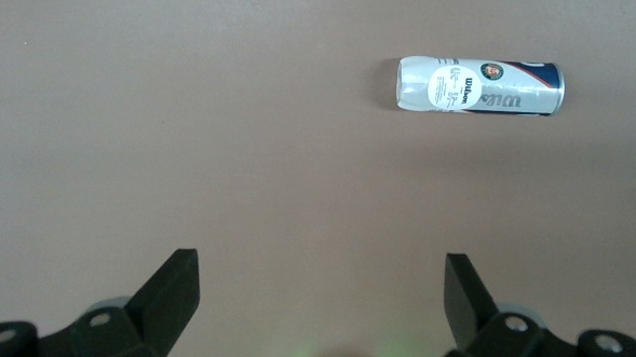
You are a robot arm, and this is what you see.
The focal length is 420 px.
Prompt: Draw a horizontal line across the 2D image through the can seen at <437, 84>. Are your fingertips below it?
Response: Yes.

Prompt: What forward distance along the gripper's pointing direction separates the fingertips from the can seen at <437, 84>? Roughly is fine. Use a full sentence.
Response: Moving straight along its axis, the tool tip reaches the level of the can seen at <437, 84> after 0.39 m.

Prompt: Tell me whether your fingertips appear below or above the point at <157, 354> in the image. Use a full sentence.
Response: The fingertips appear above the point at <157, 354> in the image.

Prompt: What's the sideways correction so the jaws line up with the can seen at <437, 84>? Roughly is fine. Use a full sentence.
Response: To line the gripper up with the can seen at <437, 84>, it needs to move 0.12 m to the right.

